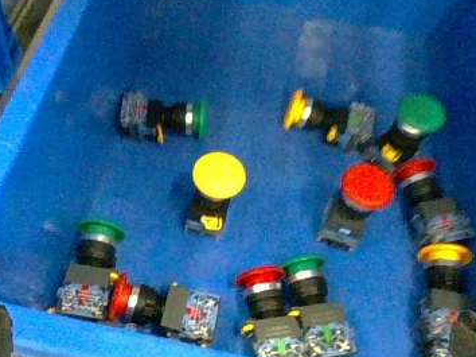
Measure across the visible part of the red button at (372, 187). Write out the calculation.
True size: about 4.0 cm
Edge pixels: (342, 187), (394, 187)
Size in the image = 394 - 342 = 52 px
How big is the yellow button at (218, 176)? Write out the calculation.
True size: about 3.9 cm
Edge pixels: (192, 176), (245, 176)
Size in the image = 245 - 192 = 53 px
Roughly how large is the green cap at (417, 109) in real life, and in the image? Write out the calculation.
True size: about 3.7 cm
Edge pixels: (401, 102), (444, 122)
Size in the image = sqrt((444 - 401)^2 + (122 - 102)^2) = 47 px
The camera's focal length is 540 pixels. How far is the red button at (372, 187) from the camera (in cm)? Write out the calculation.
Depth = focal length * true size / size in the image = 540 * 4.0 / 52 = 41.5 cm
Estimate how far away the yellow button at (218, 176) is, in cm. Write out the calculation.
Depth = focal length * true size / size in the image = 540 * 3.9 / 53 = 39.7 cm
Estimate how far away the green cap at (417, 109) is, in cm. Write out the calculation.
Depth = focal length * true size / size in the image = 540 * 3.7 / 47 = 42.5 cm
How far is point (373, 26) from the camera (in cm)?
58.3
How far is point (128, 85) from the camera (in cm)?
49.1
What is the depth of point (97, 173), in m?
0.438
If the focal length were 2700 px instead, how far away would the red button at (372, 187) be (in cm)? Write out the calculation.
Depth = focal length * true size / size in the image = 2700 * 4.0 / 52 = 207.7 cm
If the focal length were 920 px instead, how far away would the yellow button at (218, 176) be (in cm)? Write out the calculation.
Depth = focal length * true size / size in the image = 920 * 3.9 / 53 = 67.7 cm
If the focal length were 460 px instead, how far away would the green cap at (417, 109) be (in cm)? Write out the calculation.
Depth = focal length * true size / size in the image = 460 * 3.7 / 47 = 36.2 cm
